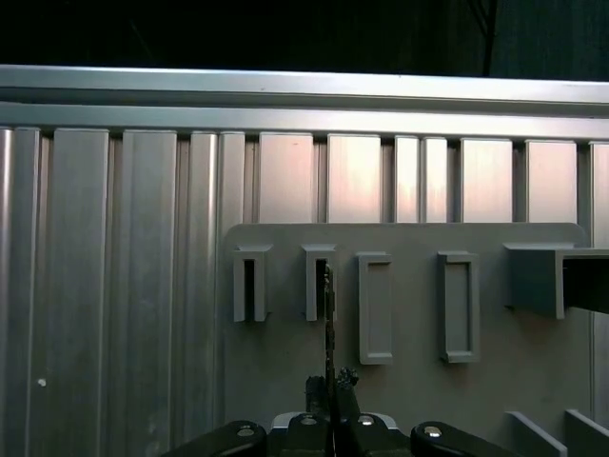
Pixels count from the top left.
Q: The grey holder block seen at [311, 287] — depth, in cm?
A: 19.0 centimetres, roughly.
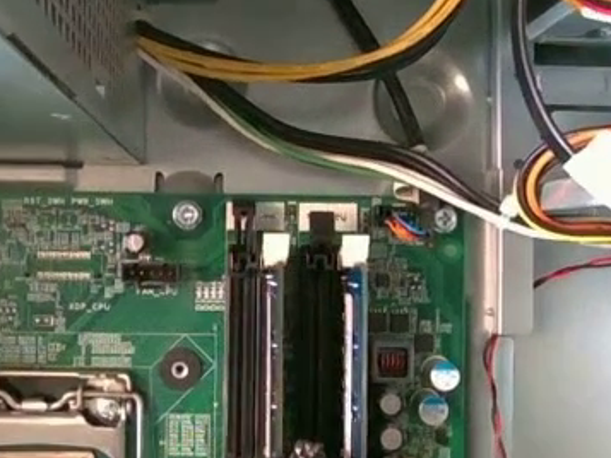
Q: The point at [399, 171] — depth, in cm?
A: 19.0 centimetres, roughly.
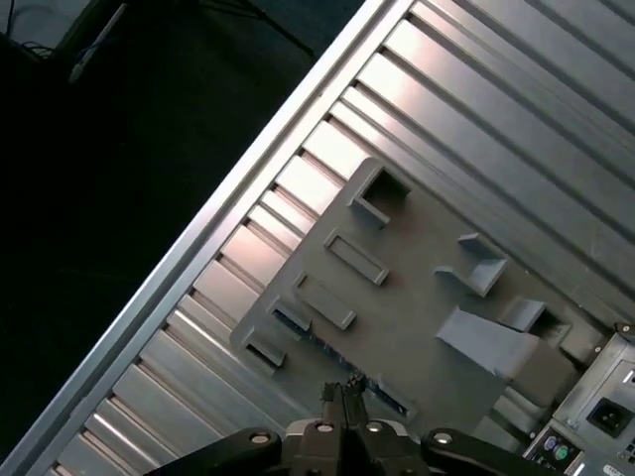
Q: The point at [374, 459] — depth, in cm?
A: 9.5 centimetres, roughly.
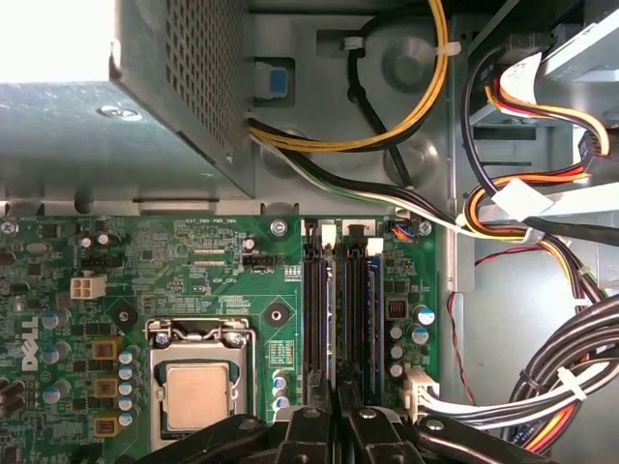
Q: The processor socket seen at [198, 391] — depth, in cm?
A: 18.3 centimetres, roughly.
